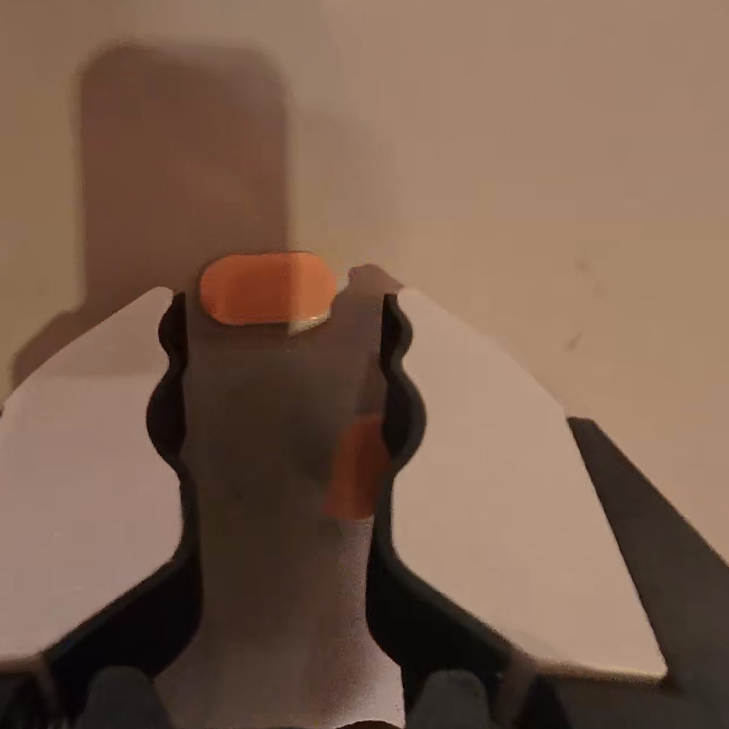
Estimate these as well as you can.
Find the depth of the flat orange oval tile at (262,288). (in inches)
5.8 inches
Say which is nearer to the lens: the spot at (485,659) or the spot at (418,268).
the spot at (485,659)
Estimate the real-world distance between the flat orange oval tile at (262,288) and the spot at (418,268). (in inches)
1.5 inches
